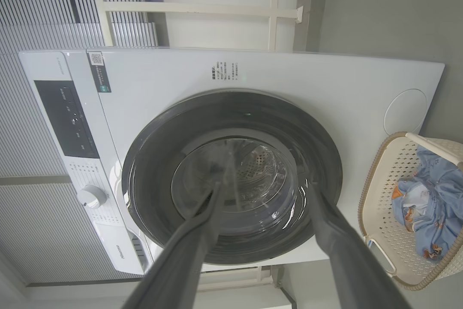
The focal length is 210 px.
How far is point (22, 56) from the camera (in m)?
0.325
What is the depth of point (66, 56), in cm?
33.1
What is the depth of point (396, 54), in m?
0.563
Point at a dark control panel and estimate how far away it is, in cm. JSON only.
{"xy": [66, 119], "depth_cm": 37.9}
